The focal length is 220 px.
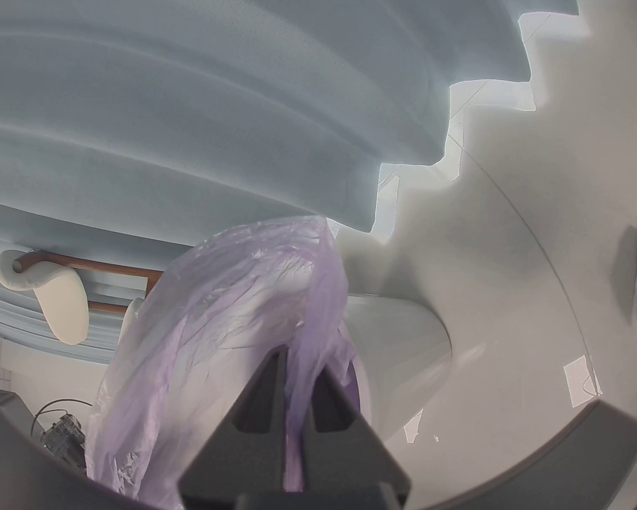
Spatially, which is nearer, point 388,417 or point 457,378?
point 388,417

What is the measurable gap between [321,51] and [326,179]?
0.184 metres

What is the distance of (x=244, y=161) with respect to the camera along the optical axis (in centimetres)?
24.6

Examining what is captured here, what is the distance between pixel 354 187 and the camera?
35.7 centimetres

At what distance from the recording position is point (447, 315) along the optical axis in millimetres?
309

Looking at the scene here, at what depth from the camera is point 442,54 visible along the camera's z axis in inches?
9.02

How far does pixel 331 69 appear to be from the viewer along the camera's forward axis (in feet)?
0.571

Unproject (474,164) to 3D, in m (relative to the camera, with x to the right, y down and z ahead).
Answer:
(0.252, -0.136, 0.293)

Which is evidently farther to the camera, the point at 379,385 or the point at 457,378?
the point at 457,378

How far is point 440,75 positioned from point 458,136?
107 mm

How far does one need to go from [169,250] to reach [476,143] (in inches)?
25.39

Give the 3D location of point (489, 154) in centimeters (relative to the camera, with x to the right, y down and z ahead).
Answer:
(26.8, -14.6, 27.0)

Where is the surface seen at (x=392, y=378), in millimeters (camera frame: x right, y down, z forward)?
(59, 98, 160)

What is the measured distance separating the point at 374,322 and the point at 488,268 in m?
0.209

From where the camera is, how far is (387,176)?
1.374ft

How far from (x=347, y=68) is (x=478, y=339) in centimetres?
37.0

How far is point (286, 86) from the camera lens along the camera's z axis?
0.704 ft

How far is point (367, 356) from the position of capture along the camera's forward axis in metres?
0.152

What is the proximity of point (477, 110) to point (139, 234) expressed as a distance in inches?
24.83

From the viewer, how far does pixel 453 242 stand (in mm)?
315
